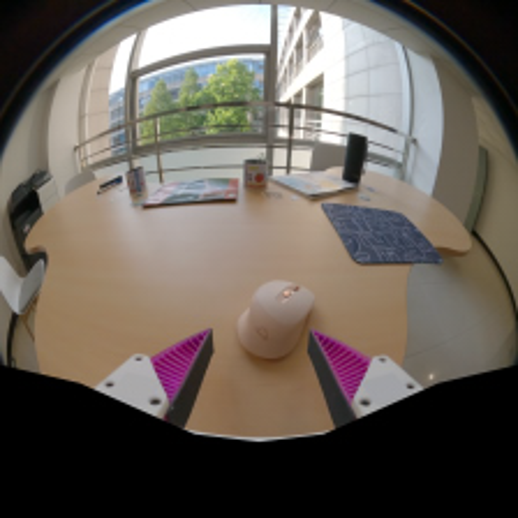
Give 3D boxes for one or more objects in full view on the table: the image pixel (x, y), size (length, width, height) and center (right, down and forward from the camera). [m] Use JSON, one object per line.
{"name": "beige computer mouse", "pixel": [274, 322], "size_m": [0.094, 0.064, 0.044], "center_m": [0.020, 0.066, 0.220]}

